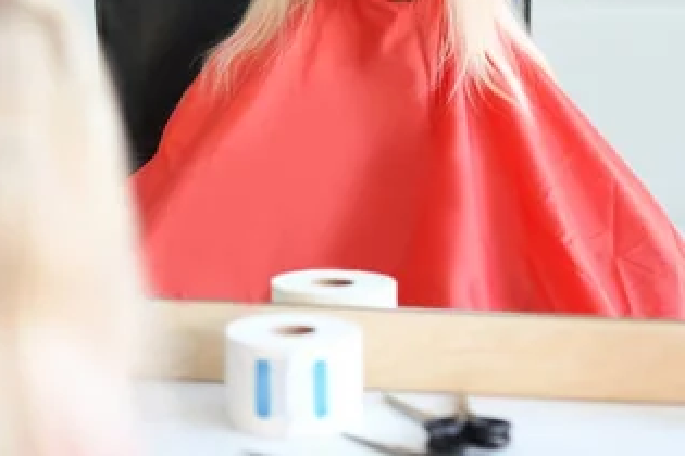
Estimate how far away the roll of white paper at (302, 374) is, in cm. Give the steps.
Endpoints: (224, 374), (363, 374)
Physical size ≈ 12.4 cm
Apparent size = 363 - 224 = 139 px
Focal length ≈ 2870 px
Depth = focal length * physical size / apparent size = 2870 * 12.4 / 139 = 256.0 cm
